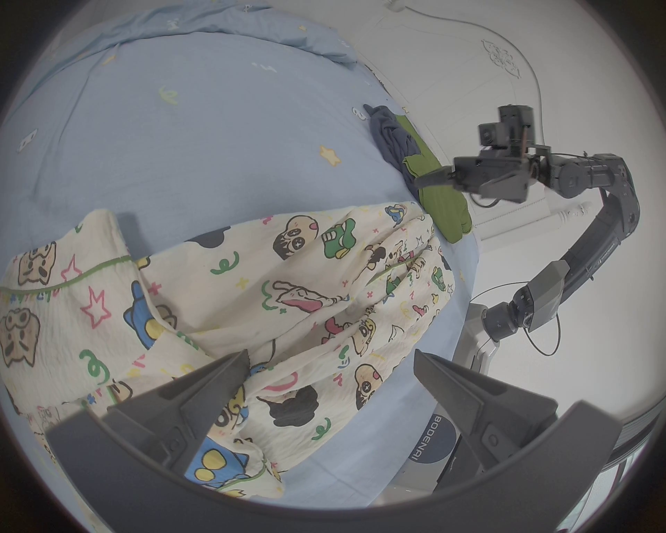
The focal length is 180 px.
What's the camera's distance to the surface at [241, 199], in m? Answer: 0.143
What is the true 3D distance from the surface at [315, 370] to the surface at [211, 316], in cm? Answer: 7.4
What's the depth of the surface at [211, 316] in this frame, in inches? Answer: 3.8
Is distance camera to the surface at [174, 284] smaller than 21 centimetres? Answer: Yes
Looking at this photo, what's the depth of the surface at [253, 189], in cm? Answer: 15.1
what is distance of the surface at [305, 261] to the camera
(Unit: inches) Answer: 5.9
